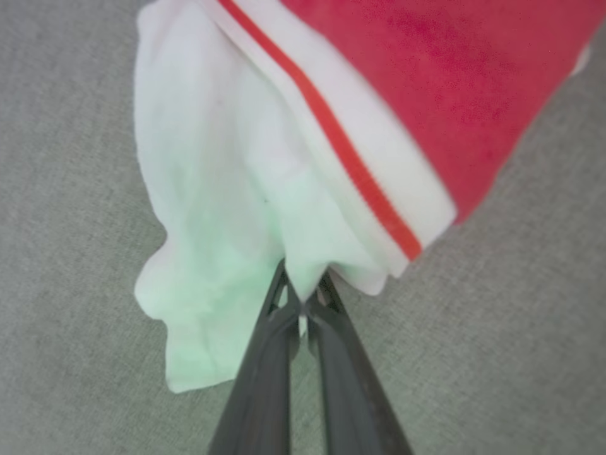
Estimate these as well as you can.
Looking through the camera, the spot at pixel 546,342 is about 10.6 cm away.
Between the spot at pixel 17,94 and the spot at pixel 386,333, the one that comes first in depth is the spot at pixel 386,333.
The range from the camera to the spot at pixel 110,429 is 13.8 cm.
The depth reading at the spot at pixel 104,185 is 12.9 cm.
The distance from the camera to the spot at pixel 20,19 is 13.5 cm.
